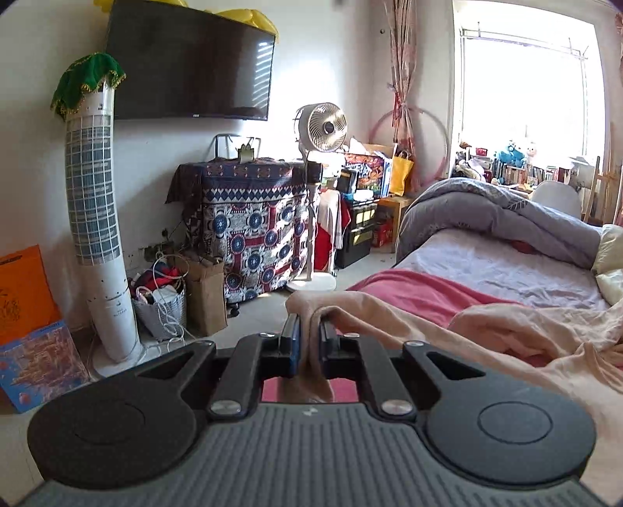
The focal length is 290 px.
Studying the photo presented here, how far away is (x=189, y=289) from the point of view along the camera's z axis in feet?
3.630

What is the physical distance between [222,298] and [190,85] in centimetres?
92.4

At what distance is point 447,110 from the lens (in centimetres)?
207.4

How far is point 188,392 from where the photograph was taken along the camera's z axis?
66 mm

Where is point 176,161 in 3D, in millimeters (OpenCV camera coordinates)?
(-609, -412, 1154)

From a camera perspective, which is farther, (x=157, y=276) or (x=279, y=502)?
(x=157, y=276)

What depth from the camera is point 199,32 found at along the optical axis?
0.908 metres

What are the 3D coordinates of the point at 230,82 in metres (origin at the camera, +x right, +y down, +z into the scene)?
(-0.384, -0.794, 1.146)

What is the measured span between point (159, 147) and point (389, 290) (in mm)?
1105

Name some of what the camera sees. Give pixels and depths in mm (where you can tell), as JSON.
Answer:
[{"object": "white tower fan", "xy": [99, 234], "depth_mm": 722}, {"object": "pedestal fan", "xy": [325, 129], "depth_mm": 1283}, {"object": "orange box", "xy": [23, 293]}]

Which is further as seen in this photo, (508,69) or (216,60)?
(508,69)

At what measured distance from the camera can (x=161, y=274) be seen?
1.037 metres

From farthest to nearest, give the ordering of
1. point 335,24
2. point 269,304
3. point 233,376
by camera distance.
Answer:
point 335,24 > point 269,304 > point 233,376

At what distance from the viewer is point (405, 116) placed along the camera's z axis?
7.228ft

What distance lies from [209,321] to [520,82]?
3390mm

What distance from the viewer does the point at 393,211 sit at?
7.093 ft

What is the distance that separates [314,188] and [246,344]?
56.00 inches

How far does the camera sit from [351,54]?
1943 millimetres
